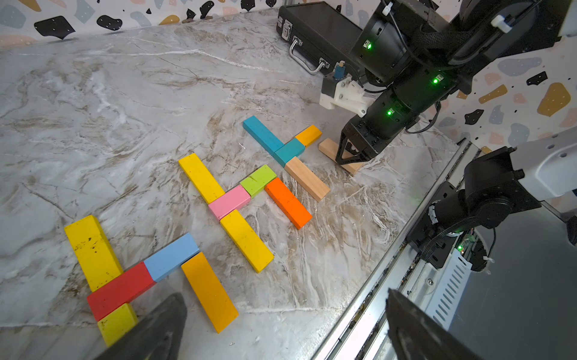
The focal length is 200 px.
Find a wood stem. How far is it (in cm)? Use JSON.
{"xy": [307, 179], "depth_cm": 36.8}
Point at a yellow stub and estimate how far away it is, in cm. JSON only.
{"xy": [117, 324], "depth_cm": 21.9}
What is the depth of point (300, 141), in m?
0.41
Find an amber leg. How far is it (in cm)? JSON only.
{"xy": [209, 291], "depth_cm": 25.2}
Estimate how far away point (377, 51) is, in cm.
22.9
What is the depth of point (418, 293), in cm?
32.7
